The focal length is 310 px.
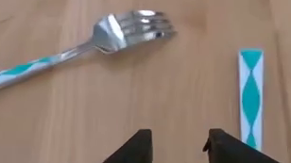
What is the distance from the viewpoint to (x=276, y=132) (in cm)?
17.8

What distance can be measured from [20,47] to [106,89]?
5.9cm

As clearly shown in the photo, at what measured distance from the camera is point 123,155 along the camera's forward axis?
0.083 meters

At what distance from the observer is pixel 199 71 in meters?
0.191

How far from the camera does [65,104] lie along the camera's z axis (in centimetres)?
17.6

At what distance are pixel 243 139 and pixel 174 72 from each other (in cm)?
5.7

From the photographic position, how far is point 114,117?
0.175 m

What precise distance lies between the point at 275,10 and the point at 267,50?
3.4 cm

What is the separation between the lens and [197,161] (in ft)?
0.551

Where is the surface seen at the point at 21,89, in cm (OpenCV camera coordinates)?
(-7.1, 0.5, 17.8)

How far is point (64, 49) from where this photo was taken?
191mm

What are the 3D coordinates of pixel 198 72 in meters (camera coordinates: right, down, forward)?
(0.033, -0.006, 0.190)

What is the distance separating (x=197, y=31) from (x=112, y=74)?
0.064 m

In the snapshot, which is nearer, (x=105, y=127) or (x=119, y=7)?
(x=105, y=127)

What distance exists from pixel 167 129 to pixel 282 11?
12.1 centimetres

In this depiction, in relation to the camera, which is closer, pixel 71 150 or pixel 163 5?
pixel 71 150

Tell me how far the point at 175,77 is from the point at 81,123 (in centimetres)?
6.2

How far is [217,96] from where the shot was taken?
18.5 cm

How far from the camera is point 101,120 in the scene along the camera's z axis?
17.4cm

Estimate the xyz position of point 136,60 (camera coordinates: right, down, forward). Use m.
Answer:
(-0.005, -0.013, 0.191)
